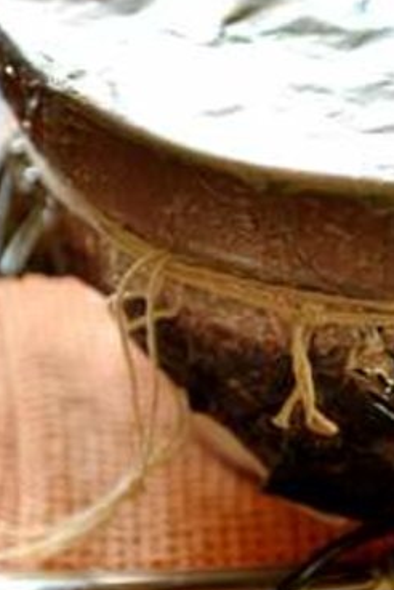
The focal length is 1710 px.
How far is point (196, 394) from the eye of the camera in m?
0.47

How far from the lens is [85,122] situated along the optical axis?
0.42 metres

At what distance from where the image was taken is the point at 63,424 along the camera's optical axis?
1.77 ft

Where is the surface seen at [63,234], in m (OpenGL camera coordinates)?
(-0.04, 0.02, -0.50)

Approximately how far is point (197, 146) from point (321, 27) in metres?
0.07

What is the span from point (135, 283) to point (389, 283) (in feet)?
0.24

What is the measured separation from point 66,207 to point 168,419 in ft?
0.29

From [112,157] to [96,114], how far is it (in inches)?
0.5

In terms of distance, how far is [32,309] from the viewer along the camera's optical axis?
0.59 m

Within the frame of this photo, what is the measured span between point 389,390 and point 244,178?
8 cm

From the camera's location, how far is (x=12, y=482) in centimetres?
52

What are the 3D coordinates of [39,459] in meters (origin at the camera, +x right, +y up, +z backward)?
(-0.05, -0.05, -0.53)

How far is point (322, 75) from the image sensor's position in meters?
0.43

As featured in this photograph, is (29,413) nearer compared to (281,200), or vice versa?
(281,200)

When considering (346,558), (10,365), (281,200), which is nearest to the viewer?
(281,200)

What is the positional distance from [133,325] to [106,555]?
0.07 meters

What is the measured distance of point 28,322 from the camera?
0.58 meters

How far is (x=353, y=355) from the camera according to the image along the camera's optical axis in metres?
0.43

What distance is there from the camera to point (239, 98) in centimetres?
42

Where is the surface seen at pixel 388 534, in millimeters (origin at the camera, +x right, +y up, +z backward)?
(54, -68, -480)

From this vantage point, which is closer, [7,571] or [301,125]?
[301,125]

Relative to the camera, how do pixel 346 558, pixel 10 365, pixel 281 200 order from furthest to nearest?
pixel 10 365 > pixel 346 558 > pixel 281 200

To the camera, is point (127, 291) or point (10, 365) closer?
point (127, 291)
